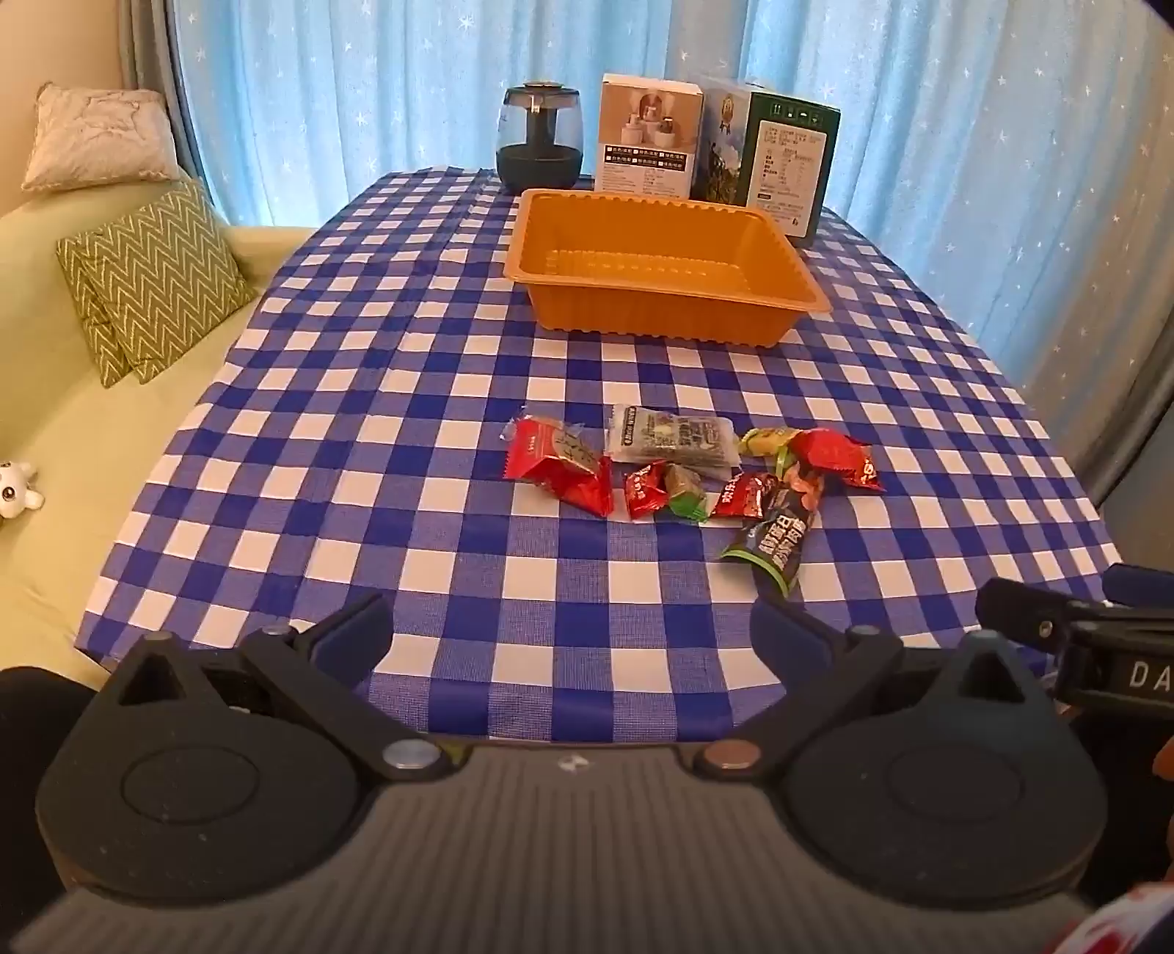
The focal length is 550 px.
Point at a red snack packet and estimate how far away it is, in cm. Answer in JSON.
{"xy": [544, 455], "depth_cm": 30.7}
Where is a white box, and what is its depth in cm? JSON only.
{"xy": [650, 120], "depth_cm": 61.6}
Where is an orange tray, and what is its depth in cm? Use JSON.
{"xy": [596, 260], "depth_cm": 56.0}
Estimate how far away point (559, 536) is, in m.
0.31
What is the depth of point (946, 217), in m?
0.80
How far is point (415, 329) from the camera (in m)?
0.46
